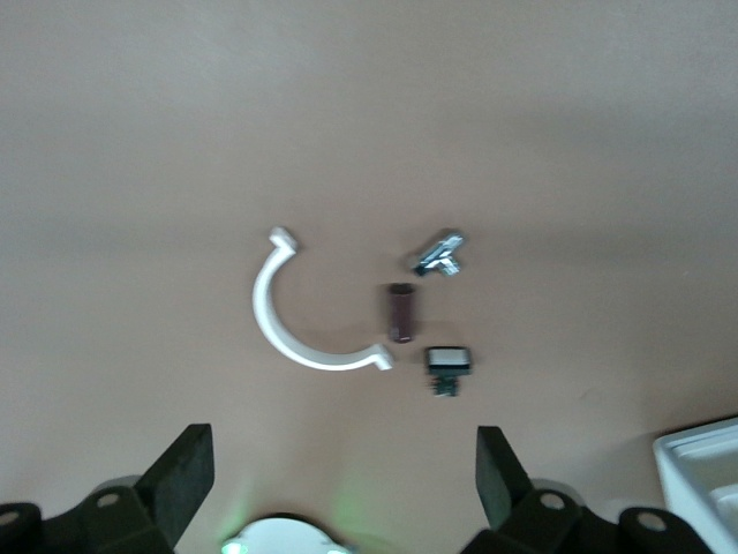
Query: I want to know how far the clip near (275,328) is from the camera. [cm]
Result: About 51.1 cm.
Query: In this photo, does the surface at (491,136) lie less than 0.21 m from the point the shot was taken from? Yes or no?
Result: No.
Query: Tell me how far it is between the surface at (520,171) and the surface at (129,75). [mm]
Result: About 387 mm.
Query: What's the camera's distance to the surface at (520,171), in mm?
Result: About 437 mm.
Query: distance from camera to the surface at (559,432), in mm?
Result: About 563 mm.
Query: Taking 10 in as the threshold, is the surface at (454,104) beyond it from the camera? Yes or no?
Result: Yes.
